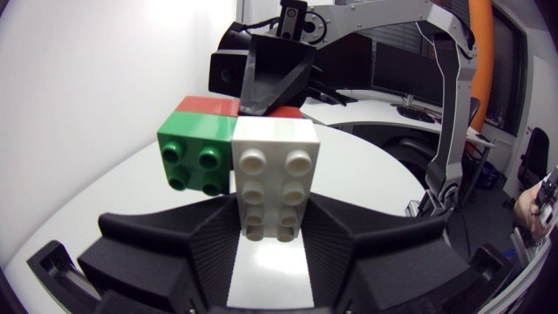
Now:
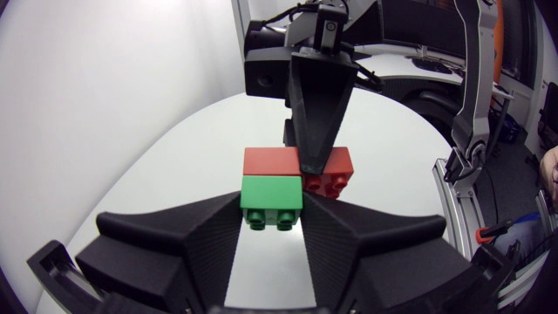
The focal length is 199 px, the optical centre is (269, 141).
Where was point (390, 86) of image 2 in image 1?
[371, 132]
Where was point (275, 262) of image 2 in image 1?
[245, 282]
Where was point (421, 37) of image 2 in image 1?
[409, 86]
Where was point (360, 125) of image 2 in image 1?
[338, 164]
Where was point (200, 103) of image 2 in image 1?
hidden
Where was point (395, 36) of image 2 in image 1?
[383, 83]
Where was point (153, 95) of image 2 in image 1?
[145, 104]
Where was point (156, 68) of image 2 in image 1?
[153, 78]
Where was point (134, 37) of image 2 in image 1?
[139, 42]
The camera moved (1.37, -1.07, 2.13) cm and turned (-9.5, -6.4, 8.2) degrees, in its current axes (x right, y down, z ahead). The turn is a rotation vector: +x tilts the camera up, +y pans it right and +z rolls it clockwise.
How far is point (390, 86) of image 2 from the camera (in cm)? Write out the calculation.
Same point in image 1: (371, 132)
Lens distortion: too large to triangulate
Estimated depth ≈ 120.1 cm
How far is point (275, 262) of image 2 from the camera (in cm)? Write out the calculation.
Same point in image 1: (245, 282)
Lens distortion: too large to triangulate
Estimated depth ≈ 27.4 cm
